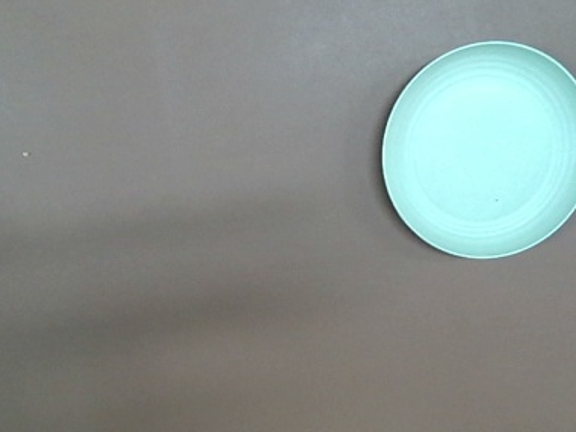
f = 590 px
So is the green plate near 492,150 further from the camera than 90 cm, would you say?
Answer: No.
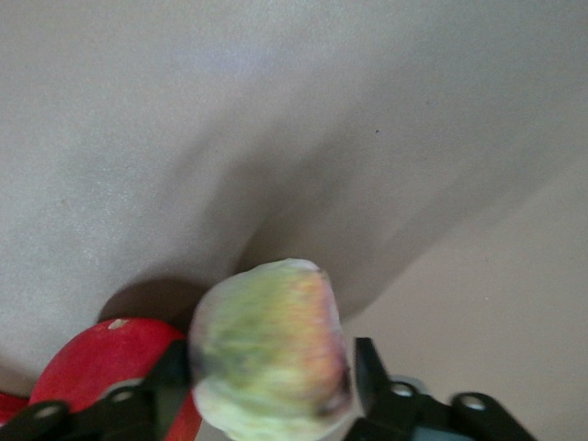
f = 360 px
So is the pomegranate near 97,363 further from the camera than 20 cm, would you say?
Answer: No.
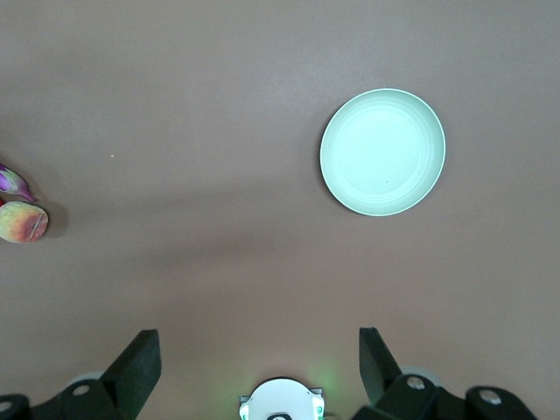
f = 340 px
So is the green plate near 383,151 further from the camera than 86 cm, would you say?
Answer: No.
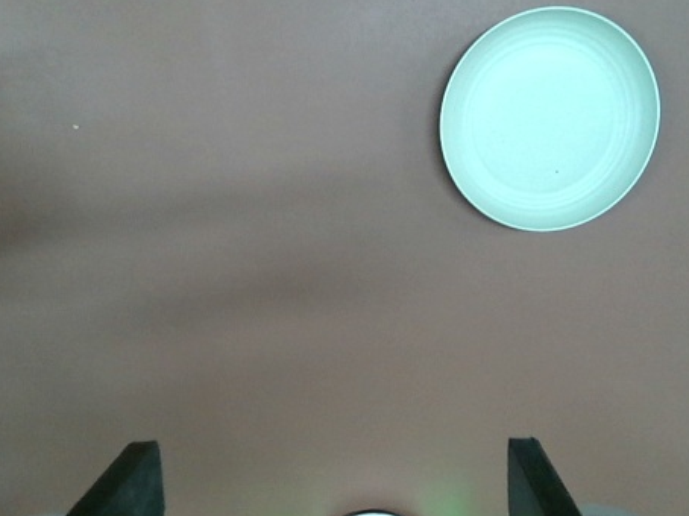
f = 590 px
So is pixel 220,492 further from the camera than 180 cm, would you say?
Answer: No.
